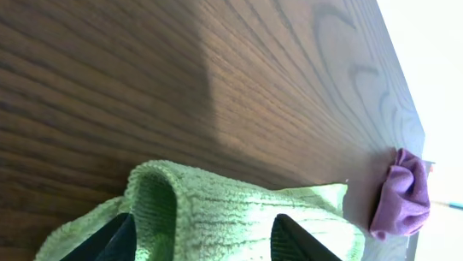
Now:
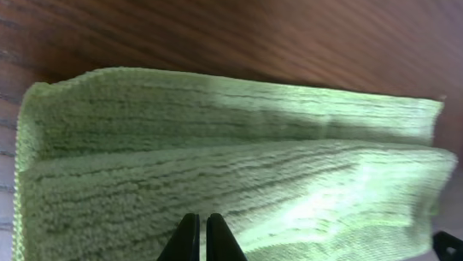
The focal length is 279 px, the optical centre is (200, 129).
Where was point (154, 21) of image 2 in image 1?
[111, 155]
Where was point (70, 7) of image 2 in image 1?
[16, 154]
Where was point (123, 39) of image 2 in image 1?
[77, 179]
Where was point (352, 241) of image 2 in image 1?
out of view
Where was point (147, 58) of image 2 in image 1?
[102, 194]
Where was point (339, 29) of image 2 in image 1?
[272, 134]
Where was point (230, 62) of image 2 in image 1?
hidden
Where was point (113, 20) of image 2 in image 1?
[66, 161]
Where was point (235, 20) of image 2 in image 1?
[189, 141]
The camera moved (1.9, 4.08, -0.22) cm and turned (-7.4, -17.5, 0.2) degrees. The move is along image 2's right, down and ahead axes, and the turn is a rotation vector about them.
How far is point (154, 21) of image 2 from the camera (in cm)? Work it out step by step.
Match in image 1: (111, 155)
Lens distortion: small
Corrected for the turn = (111, 155) rotated by (7.4, 17.5, -0.2) degrees = (199, 118)
Shift in y = 118 - 21 = 97 px
Pixels from centre = 118 - 129 = -11 px
Depth = (focal length × move down - pixels from centre × move ahead) / shift = (279 × 4.08 - (-11) × (-0.22)) / 97 = (1138.32 - 2.42) / 97 = 1135.9 / 97 = 11.7 cm
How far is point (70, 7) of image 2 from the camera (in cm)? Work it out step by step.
Match in image 1: (16, 154)
Lens distortion: small
Corrected for the turn = (16, 154) rotated by (7.4, 17.5, -0.2) degrees = (121, 117)
Shift in y = 117 - 7 = 110 px
Pixels from centre = 117 - 129 = -12 px
Depth = (focal length × move down - pixels from centre × move ahead) / shift = (279 × 4.08 - (-12) × (-0.22)) / 110 = (1138.32 - 2.64) / 110 = 1135.68 / 110 = 10.3 cm
